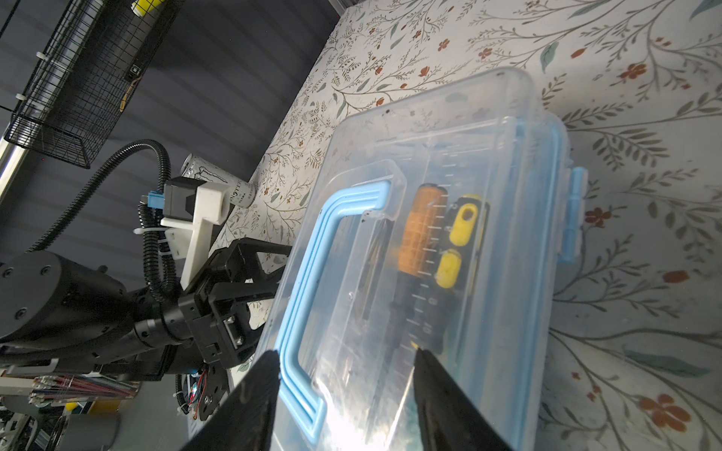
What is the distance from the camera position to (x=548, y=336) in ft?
0.560

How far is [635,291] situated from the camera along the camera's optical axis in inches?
5.99

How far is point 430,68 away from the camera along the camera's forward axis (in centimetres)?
34.6

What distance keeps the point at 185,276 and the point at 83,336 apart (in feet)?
0.255

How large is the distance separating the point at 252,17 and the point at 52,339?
648 millimetres

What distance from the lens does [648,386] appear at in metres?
0.137

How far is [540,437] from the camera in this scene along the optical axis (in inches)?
6.16

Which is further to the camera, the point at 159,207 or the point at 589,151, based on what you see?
the point at 159,207

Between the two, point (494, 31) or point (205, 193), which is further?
point (494, 31)

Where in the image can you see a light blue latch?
(572,214)

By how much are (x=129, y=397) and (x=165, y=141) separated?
61.4 centimetres

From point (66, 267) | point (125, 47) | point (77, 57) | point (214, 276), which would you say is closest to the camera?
point (66, 267)

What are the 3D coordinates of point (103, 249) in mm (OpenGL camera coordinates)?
(-566, -65, -585)

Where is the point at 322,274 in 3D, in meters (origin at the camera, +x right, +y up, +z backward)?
(-0.019, -0.037, -0.182)

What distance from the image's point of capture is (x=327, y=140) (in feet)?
1.525

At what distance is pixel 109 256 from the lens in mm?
595

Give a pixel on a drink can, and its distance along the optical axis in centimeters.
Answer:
(238,189), 56.3 centimeters

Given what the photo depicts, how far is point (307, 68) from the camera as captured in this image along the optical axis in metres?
0.682

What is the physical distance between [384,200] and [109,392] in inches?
34.04
